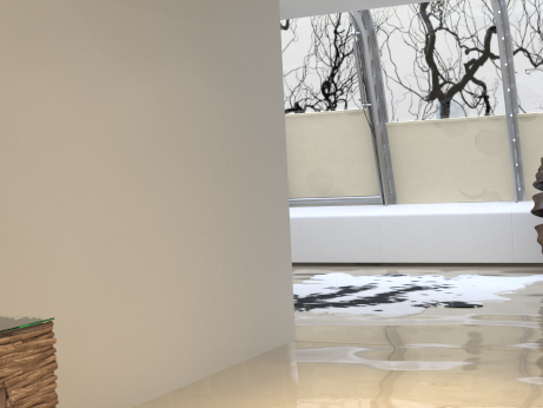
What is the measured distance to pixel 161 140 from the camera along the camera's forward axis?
5.97 metres

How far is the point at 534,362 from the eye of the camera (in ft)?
21.5

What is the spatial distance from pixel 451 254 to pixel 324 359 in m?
5.85

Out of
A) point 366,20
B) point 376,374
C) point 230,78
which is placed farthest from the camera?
point 366,20

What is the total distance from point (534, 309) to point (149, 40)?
4.44 meters

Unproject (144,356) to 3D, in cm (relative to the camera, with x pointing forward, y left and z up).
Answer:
(573, 70, -84)

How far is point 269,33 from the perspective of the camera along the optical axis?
24.2 ft

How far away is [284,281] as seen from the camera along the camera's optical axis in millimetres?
7511

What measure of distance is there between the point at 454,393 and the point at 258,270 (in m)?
1.81

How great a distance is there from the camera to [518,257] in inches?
478

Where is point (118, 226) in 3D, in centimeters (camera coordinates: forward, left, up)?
(552, 81, -12)

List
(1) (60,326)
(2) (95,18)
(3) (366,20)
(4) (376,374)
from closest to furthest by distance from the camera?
(1) (60,326), (2) (95,18), (4) (376,374), (3) (366,20)

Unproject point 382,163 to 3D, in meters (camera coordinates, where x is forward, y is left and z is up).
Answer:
(12.86, -1.33, 0.50)

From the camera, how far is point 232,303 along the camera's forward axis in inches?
265

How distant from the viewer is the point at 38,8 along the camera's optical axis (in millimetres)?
4913

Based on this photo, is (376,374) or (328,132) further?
(328,132)

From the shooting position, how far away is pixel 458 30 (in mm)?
12241

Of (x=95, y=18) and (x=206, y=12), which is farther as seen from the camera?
(x=206, y=12)

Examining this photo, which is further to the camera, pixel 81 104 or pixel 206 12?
pixel 206 12

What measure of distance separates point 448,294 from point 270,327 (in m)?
3.09

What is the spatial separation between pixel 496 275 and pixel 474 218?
1060 mm

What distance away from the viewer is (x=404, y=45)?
41.2 ft

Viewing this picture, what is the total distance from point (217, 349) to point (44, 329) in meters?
2.96
